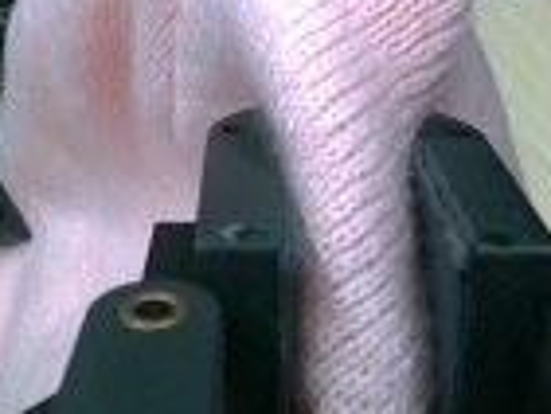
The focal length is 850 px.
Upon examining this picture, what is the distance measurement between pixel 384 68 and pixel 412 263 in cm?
2.1

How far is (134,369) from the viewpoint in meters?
0.065

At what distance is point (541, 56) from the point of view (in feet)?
1.924

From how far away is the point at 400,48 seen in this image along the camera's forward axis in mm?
93

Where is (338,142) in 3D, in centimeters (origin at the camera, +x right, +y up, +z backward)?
(0.7, 0.7, -9.0)

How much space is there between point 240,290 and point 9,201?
0.184m

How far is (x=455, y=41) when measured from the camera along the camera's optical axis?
0.095 m

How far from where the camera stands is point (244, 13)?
96mm

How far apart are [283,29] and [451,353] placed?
38mm

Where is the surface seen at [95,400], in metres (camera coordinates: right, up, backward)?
(-0.013, -0.014, -0.062)

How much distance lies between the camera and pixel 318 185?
3.51 inches

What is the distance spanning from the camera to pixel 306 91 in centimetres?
9.1

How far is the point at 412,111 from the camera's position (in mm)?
95

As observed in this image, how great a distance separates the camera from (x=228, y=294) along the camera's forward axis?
0.078 metres

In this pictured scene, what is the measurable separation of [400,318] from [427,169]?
16mm

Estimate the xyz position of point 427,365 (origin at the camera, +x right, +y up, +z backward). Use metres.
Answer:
(0.015, -0.016, -0.087)

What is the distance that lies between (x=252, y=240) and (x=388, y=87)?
0.025m
